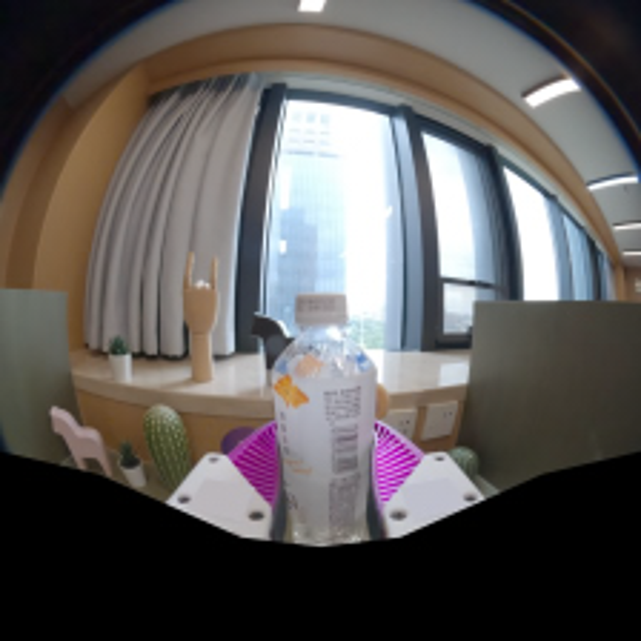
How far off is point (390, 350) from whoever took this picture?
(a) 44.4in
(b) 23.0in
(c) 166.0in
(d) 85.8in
a
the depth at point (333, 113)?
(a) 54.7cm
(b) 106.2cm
b
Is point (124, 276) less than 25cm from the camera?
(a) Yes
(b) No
b
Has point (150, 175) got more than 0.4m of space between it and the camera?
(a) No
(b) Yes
b
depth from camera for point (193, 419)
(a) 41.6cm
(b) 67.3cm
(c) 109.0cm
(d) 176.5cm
a
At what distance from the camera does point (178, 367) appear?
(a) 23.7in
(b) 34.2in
a
